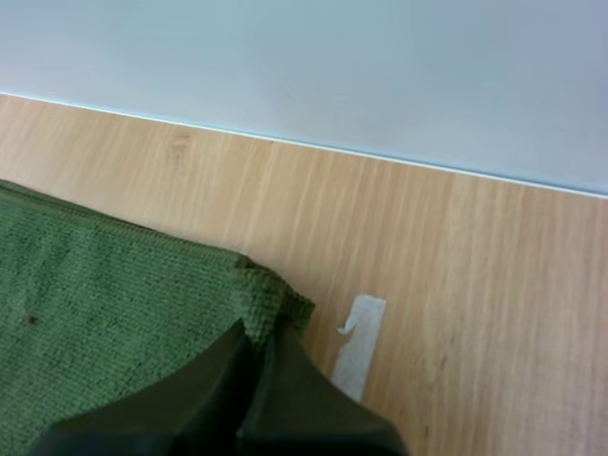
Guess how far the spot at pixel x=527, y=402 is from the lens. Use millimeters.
Approximately 117 mm
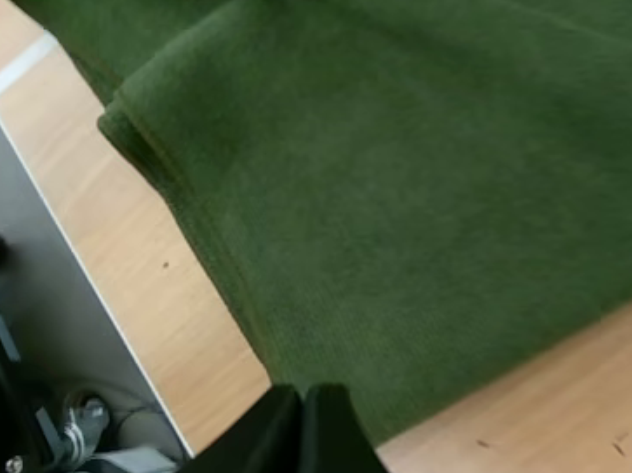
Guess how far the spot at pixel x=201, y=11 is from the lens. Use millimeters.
Approximately 330 mm
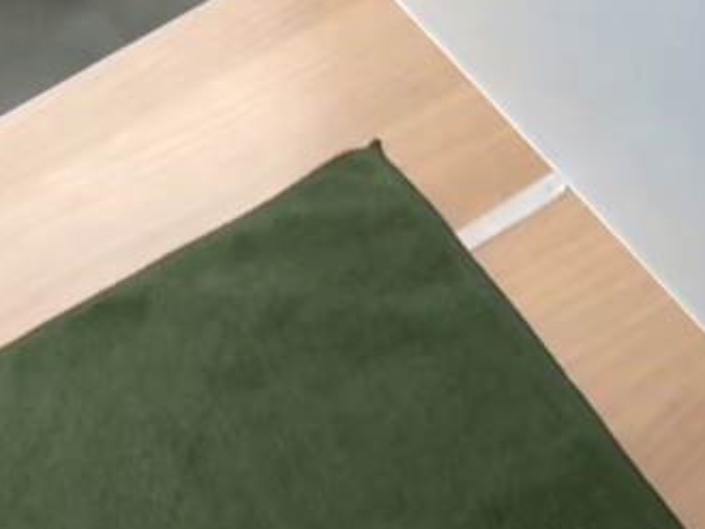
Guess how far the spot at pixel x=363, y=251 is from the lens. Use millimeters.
Approximately 369 mm
